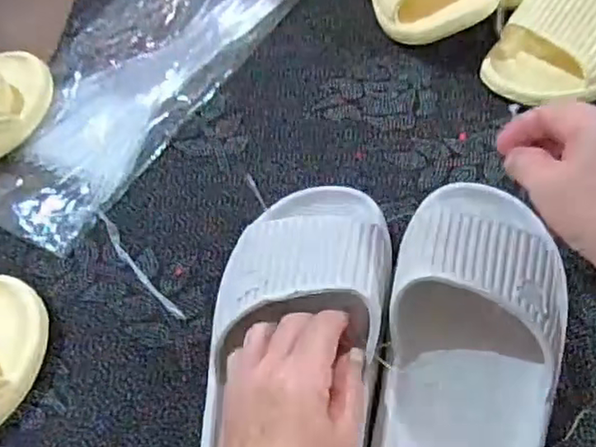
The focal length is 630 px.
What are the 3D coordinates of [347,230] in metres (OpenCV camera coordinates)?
(0.032, 0.005, 0.406)

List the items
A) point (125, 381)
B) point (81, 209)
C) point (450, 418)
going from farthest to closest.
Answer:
point (81, 209) > point (125, 381) > point (450, 418)

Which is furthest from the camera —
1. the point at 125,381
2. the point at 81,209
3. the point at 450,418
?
the point at 81,209

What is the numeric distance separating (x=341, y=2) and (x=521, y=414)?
42.7cm

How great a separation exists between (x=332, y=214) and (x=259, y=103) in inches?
6.70

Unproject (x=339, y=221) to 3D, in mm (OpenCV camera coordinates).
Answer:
(28, -1, 416)

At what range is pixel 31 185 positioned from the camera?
1.690ft

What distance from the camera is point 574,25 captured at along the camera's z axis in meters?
0.511

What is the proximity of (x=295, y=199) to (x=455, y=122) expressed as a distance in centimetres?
15.9

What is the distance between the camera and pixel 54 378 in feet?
1.362

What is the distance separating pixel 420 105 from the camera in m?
0.538

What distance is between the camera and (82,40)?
1.975 ft

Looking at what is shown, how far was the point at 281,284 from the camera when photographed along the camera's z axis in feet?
1.197

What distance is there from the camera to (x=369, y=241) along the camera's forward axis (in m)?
0.400

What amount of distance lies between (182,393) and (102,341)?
67mm

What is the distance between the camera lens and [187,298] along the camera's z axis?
0.448 meters

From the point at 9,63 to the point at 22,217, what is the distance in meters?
0.142

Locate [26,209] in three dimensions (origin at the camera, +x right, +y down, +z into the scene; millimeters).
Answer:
(-205, -9, 503)

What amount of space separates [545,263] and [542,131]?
8.1cm

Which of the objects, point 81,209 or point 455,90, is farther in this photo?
point 455,90

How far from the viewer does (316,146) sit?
1.716ft

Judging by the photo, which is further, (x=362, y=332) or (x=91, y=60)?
(x=91, y=60)

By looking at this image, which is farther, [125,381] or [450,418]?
[125,381]
